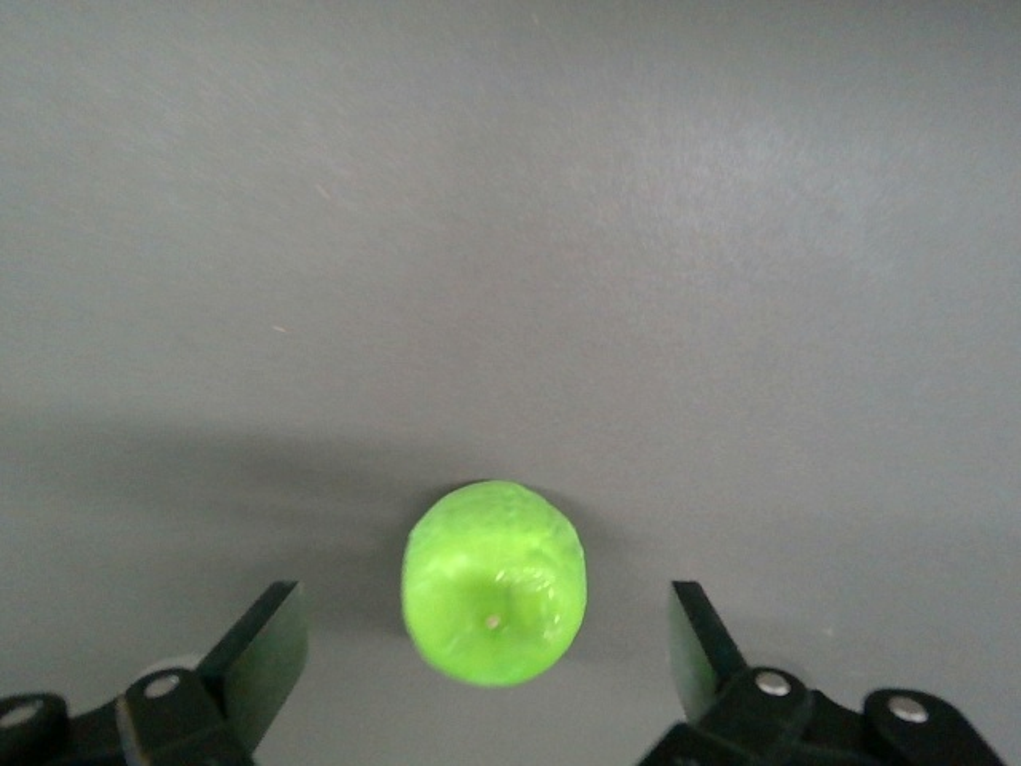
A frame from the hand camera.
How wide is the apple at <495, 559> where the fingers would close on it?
about 7.0 cm
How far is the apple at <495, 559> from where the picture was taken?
about 22.3 cm
